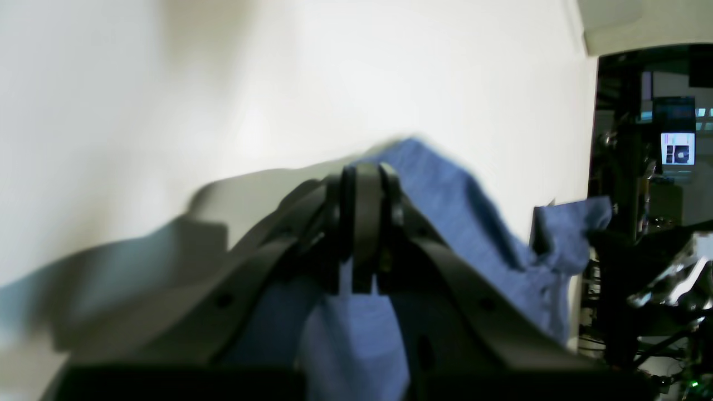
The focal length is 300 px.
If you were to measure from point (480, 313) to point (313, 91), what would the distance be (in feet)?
0.39

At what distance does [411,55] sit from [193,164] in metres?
0.15

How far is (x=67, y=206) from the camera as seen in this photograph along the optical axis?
0.08m

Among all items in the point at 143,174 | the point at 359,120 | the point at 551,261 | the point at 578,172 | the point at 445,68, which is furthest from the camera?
the point at 578,172

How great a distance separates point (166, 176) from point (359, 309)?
110 millimetres

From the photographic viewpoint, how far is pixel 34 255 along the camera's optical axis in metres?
0.08

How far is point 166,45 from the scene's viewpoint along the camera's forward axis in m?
0.10

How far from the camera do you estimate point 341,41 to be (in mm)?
153

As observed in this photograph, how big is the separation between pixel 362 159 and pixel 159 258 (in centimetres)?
10.3

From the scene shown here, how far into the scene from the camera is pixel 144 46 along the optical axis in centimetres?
9.5

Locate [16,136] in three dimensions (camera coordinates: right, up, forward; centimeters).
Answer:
(-8.9, 1.7, 7.6)

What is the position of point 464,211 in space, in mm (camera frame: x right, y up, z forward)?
(82, -6, 241)

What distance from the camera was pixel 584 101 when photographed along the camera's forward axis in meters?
0.65

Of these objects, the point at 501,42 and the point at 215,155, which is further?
the point at 501,42

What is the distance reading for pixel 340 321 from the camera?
6.08 inches

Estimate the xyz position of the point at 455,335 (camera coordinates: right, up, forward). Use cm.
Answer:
(2.0, -2.8, 6.4)

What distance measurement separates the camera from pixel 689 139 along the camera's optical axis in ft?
10.06

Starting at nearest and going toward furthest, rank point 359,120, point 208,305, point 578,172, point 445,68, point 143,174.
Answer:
point 208,305 < point 143,174 < point 359,120 < point 445,68 < point 578,172

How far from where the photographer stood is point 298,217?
92 mm

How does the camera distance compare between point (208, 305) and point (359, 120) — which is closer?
point (208, 305)

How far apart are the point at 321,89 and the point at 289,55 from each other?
20 millimetres

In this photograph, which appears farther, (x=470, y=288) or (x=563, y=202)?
(x=563, y=202)
